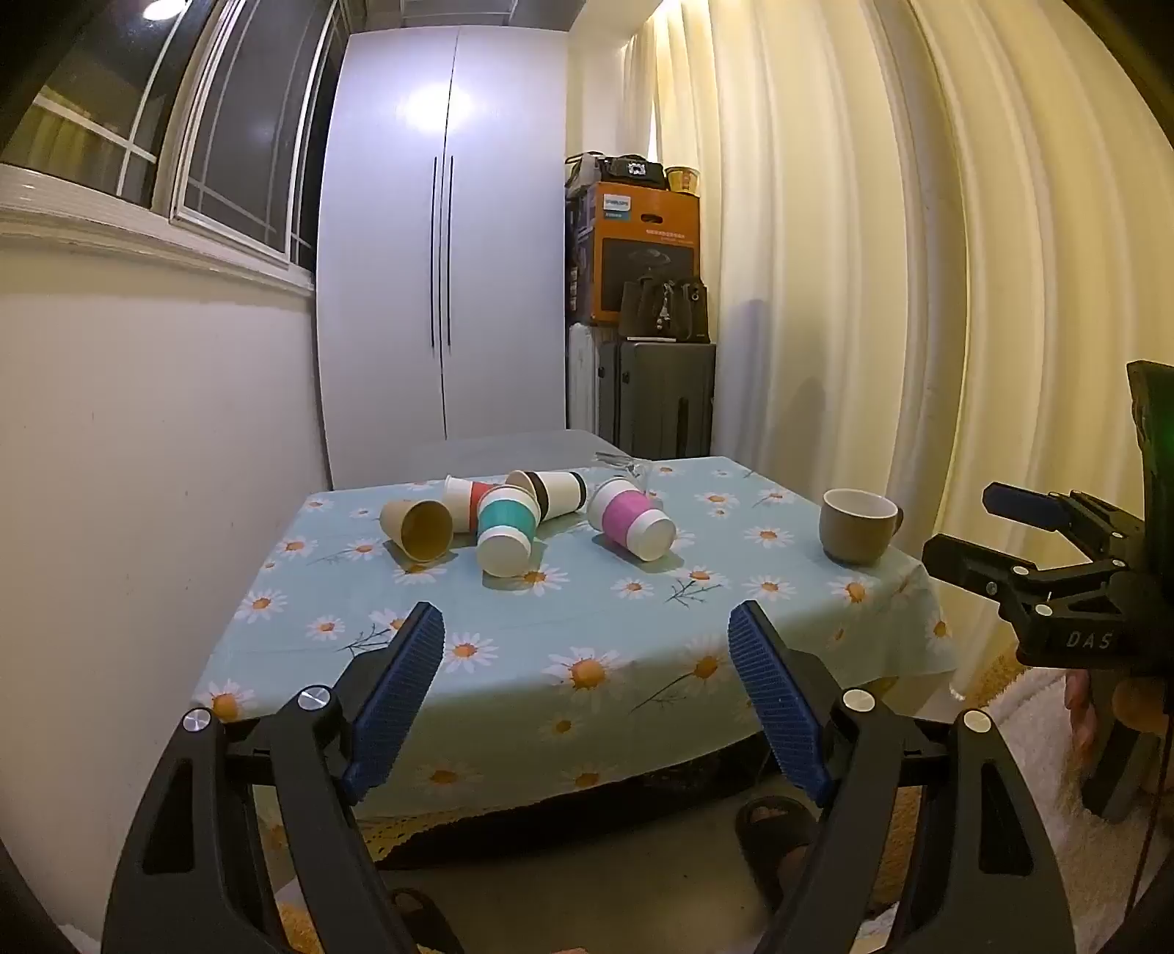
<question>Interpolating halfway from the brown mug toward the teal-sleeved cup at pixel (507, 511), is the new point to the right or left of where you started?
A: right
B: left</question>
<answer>B</answer>
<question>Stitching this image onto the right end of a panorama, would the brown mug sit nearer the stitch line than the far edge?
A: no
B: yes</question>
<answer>A</answer>
